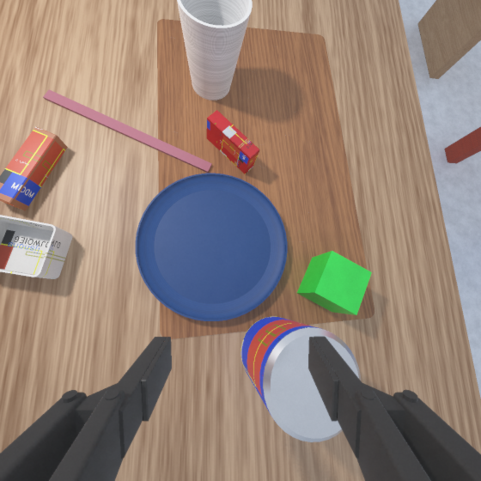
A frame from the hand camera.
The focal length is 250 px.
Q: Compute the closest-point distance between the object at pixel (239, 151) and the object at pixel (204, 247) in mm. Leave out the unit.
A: 15
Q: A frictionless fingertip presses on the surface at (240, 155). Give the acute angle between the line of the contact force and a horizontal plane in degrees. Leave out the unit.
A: 1
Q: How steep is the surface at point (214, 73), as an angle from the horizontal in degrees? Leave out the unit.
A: 83
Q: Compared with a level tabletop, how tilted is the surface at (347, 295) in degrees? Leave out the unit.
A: 0
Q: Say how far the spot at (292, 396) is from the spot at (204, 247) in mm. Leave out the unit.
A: 173
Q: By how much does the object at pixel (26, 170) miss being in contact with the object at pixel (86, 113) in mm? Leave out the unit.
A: 45
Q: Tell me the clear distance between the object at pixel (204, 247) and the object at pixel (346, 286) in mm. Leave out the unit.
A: 28
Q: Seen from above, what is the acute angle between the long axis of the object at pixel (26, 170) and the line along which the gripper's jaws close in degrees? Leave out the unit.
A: 69
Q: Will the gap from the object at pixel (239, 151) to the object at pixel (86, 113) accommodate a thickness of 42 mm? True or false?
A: false
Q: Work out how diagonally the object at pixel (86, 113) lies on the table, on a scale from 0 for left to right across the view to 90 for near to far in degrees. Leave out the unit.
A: 22
